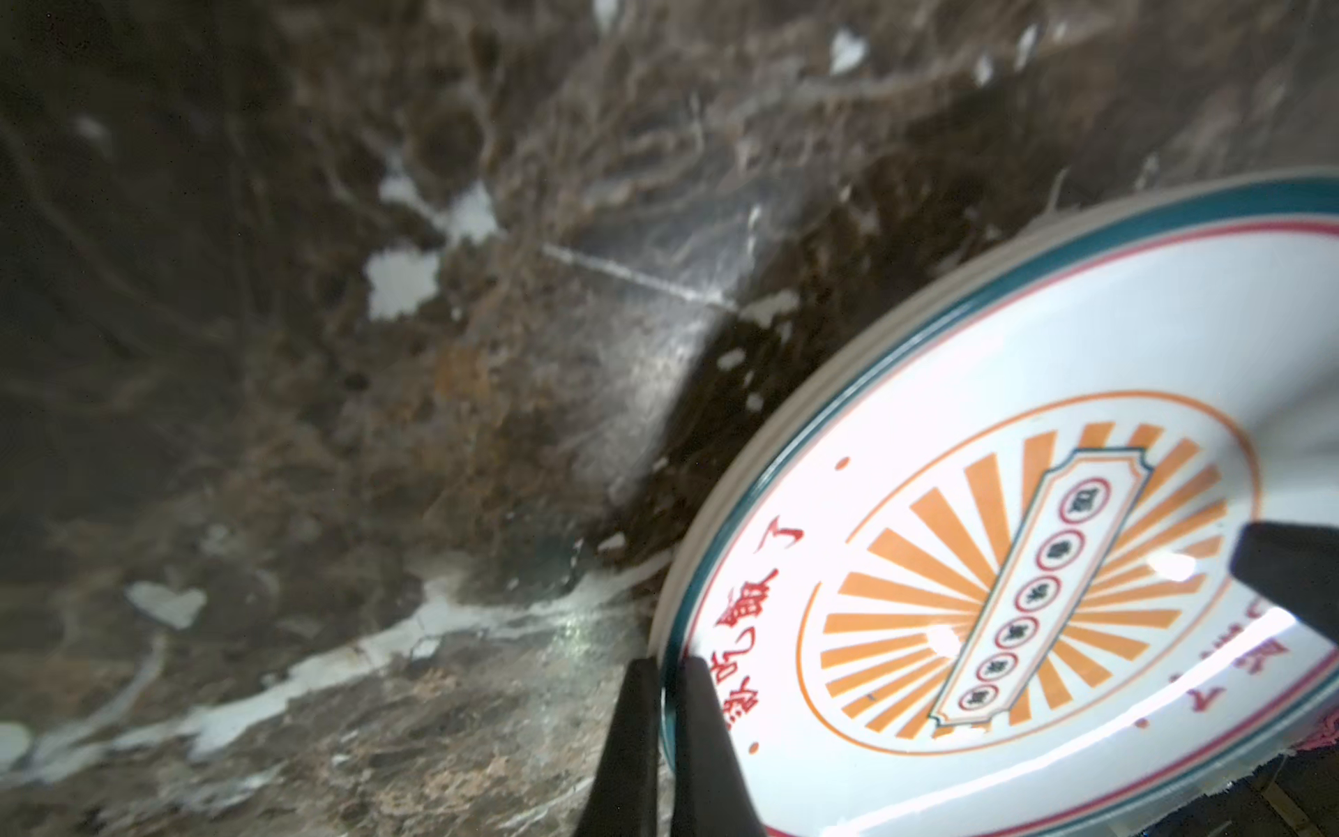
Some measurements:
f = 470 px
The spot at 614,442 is 0 mm above the table.
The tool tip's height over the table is 17 mm.
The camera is 70 mm above the table.
